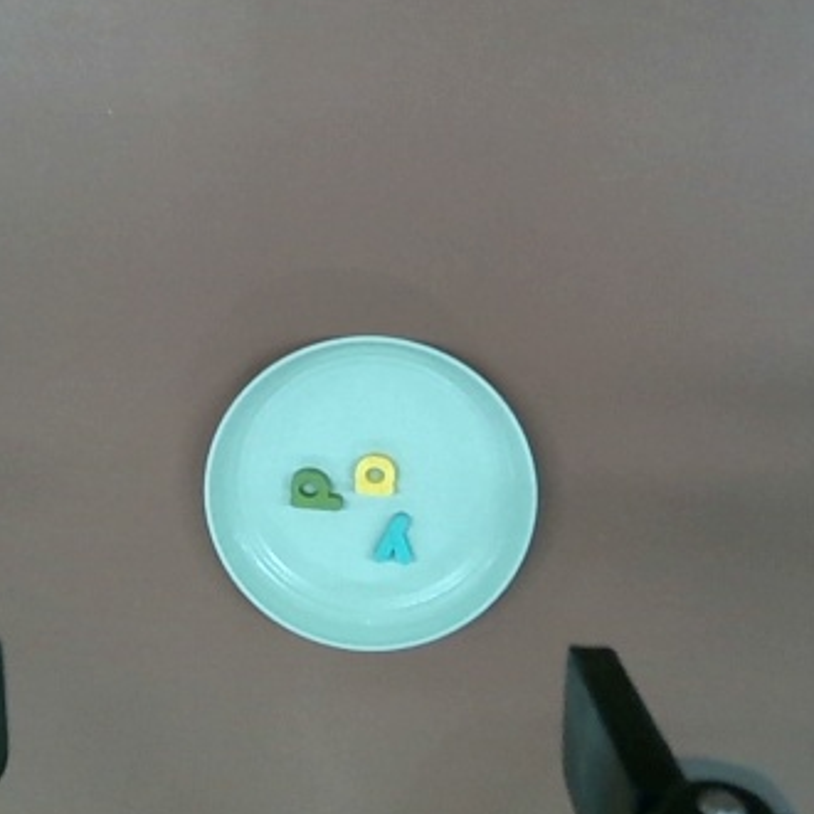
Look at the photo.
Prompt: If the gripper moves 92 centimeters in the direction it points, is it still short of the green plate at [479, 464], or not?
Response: no

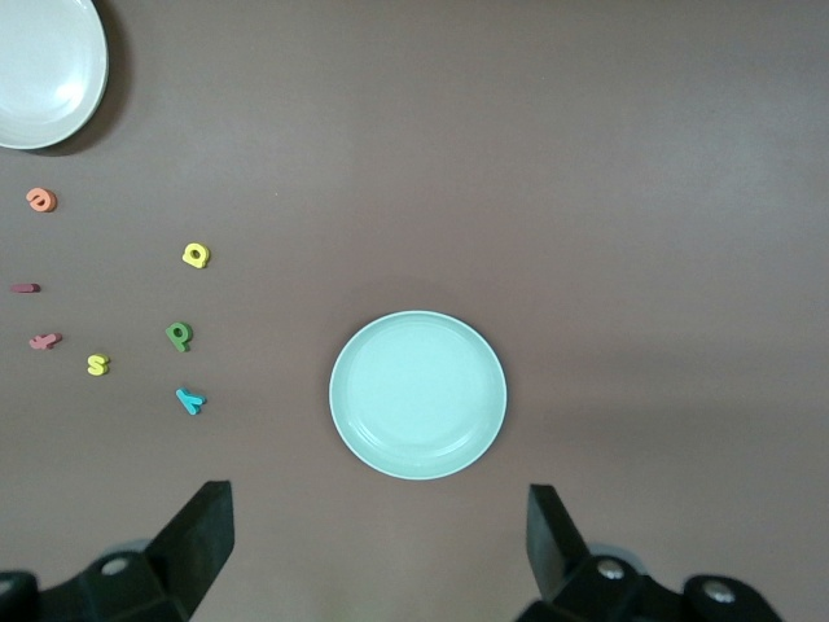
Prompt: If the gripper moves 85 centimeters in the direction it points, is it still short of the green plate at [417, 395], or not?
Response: no

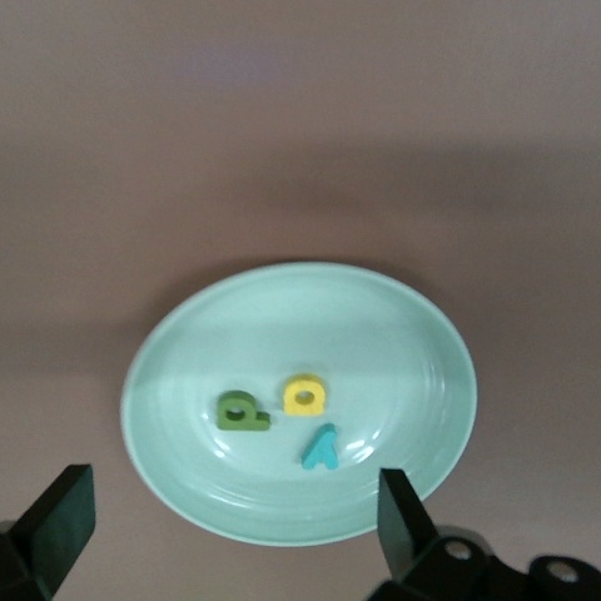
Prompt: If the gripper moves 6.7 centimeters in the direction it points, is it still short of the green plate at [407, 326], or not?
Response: yes

